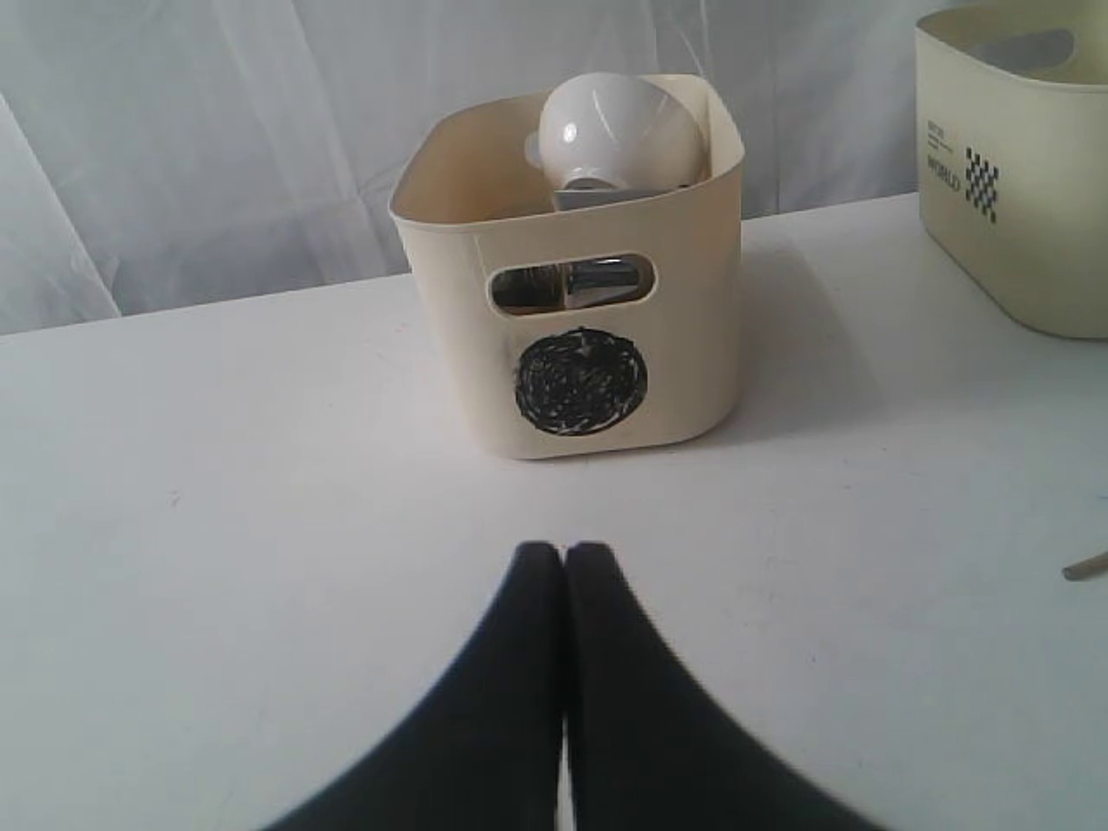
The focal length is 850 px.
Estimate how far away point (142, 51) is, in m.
0.715
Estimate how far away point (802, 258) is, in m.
0.637
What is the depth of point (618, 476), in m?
0.441
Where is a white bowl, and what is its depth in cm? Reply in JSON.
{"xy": [613, 130], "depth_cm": 50.9}
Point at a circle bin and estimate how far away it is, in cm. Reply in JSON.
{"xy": [641, 373], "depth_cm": 42.1}
